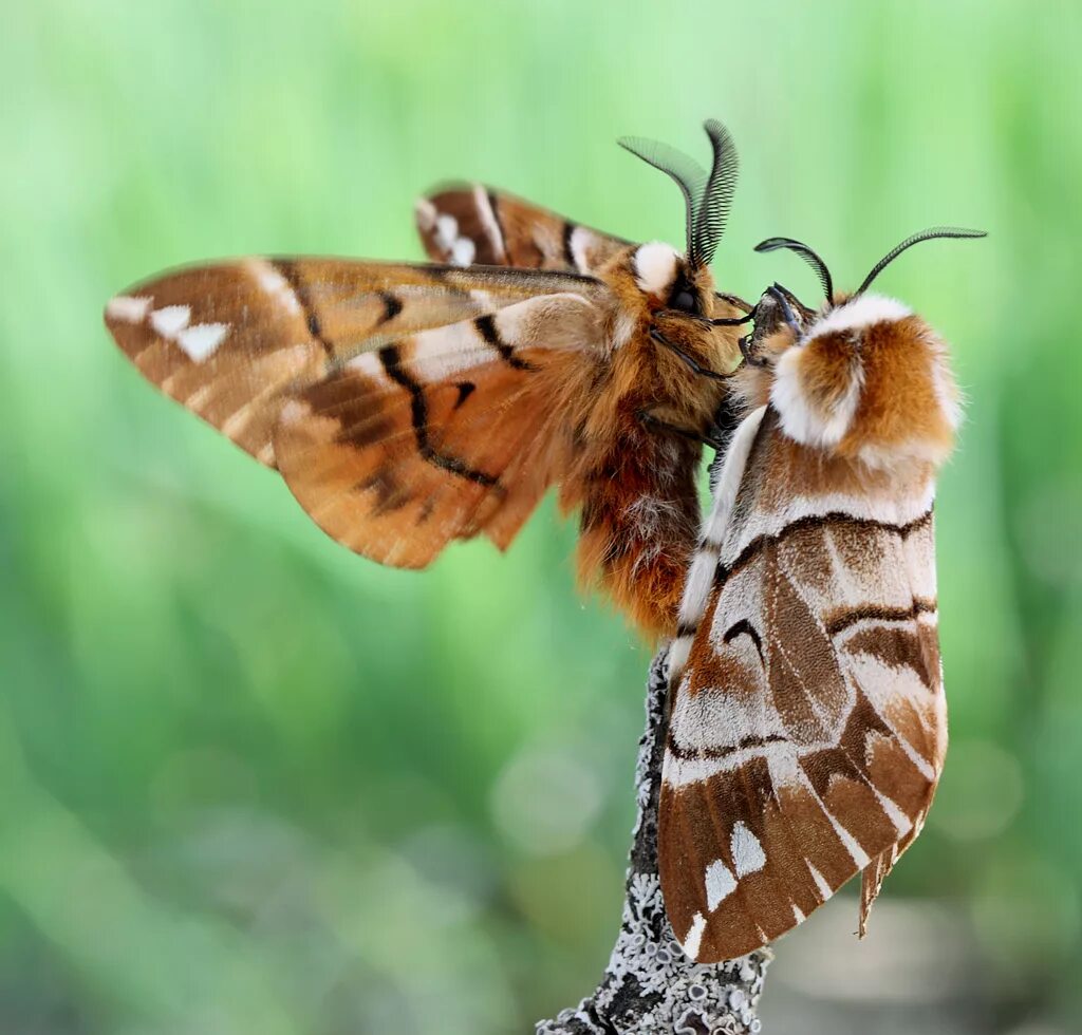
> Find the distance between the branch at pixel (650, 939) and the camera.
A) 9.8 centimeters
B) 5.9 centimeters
A)
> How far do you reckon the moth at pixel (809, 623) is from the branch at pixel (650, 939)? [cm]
1.9 centimeters
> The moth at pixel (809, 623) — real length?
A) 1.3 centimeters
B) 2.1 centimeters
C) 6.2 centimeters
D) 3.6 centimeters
D)
